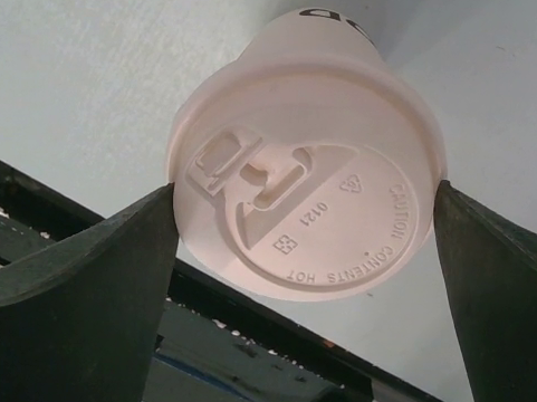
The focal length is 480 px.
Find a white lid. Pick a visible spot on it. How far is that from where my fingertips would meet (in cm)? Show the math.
Where the fingertips would meet: pixel (305, 197), depth: about 14.9 cm
White lid: pixel (308, 152), depth: about 13.6 cm
Forward = object depth - fingertip depth = 13.6 - 14.9 = -1.3 cm
Right of the fingertips: about 0.1 cm
Down from the fingertips: about -1.4 cm
Distance = sqrt(forward^2 + right^2 + down^2) = sqrt((-1.3)^2 + 0.1^2 + (-1.4)^2) = 1.9 cm
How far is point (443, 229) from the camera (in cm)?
13.9
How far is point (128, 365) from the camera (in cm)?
10.8
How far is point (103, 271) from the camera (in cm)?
9.4
